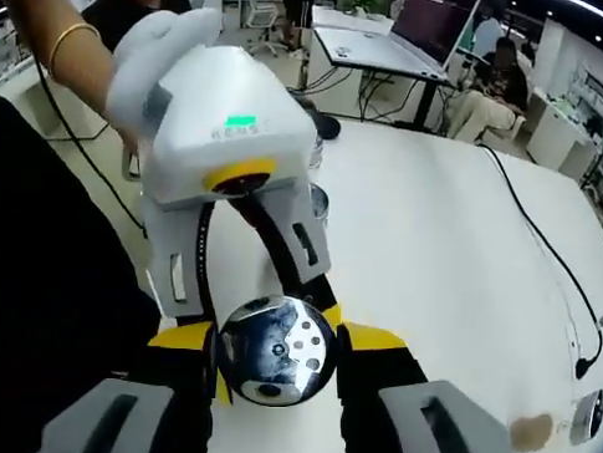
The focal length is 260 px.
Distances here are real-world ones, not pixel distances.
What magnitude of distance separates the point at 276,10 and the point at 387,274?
3.767m

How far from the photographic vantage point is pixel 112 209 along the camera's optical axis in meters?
1.205

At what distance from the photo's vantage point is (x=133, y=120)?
73 millimetres

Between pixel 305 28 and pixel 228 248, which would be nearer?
pixel 228 248

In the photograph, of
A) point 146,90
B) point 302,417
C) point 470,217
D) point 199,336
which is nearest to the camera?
point 146,90

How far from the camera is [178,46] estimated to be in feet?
0.216

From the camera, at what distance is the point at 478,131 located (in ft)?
4.918

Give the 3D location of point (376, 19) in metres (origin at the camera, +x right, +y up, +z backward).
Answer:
(0.890, 2.226, -2.110)

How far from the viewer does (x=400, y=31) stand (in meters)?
0.558

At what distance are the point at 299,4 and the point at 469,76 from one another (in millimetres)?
2345

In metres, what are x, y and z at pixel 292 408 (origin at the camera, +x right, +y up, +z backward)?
(-0.003, -0.155, -0.182)

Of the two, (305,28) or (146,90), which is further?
(305,28)

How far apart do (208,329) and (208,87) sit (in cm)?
9.5

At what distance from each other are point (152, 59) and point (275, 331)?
4.70 inches

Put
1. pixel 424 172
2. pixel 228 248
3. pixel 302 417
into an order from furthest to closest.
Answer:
pixel 424 172, pixel 228 248, pixel 302 417

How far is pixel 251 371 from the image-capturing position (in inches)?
3.90

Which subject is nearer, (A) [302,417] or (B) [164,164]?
(B) [164,164]

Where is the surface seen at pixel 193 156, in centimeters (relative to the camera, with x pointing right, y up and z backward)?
(-3.1, 2.0, -6.9)

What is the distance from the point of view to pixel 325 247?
0.508 feet

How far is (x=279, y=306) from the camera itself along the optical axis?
0.119m

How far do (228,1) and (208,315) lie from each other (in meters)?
5.928

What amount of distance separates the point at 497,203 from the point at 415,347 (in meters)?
0.333

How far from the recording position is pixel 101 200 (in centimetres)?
123.4
